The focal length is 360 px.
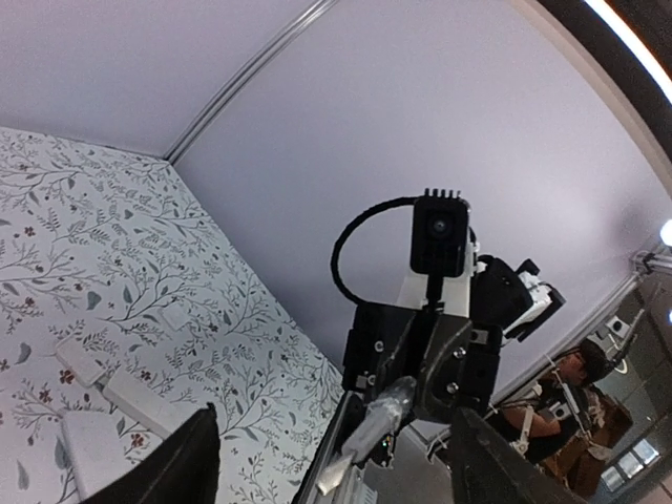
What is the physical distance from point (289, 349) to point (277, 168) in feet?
1.373

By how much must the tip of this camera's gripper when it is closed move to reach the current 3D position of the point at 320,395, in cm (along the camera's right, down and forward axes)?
(-2.4, 22.8, 54.8)

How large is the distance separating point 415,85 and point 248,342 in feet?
2.147

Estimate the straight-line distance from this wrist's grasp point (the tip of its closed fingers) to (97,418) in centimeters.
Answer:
29.2

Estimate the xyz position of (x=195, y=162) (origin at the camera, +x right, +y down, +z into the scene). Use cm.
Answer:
(-36.1, -22.5, 87.9)

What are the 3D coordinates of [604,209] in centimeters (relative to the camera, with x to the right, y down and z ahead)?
(64.2, -9.1, 67.9)

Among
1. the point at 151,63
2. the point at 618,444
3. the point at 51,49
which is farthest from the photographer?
the point at 618,444

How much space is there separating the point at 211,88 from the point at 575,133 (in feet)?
2.908

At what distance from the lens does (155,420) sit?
12.10 inches

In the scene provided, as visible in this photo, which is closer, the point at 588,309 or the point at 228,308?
the point at 228,308

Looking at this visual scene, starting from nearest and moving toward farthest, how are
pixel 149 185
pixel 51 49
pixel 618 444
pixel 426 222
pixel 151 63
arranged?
pixel 426 222 → pixel 51 49 → pixel 151 63 → pixel 149 185 → pixel 618 444

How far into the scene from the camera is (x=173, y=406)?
34.0cm

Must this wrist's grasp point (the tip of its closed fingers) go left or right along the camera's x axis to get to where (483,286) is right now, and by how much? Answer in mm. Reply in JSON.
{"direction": "right", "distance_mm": 127}

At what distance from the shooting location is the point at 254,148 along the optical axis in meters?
0.843

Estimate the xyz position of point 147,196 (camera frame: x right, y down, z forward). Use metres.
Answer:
(-0.369, -0.101, 0.643)

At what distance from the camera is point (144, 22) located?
0.479 metres

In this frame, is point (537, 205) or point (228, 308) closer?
point (228, 308)

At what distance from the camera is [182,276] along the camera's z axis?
0.566 m

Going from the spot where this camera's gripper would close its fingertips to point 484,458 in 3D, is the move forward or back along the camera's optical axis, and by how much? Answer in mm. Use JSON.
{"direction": "back", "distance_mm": 23}

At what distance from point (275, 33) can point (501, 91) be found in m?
0.566

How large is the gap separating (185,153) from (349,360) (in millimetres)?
832

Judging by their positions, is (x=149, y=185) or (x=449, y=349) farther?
(x=149, y=185)

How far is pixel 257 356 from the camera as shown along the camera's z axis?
1.906 ft

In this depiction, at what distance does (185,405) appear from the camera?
1.241ft

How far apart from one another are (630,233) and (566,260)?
0.201m

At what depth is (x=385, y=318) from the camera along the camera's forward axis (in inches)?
8.48

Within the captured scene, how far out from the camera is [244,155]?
0.849m
